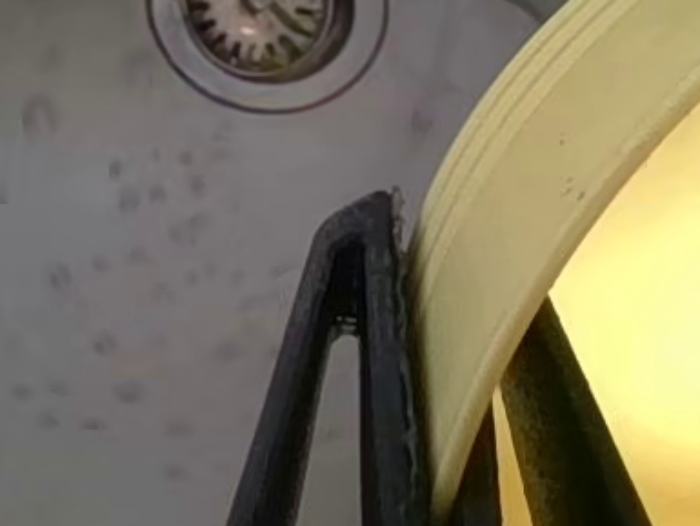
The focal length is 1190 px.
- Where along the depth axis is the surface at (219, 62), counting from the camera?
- 56.5cm
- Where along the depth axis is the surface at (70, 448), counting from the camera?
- 50.6cm
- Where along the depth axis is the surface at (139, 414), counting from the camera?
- 51.4cm
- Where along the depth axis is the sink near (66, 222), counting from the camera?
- 53.4cm
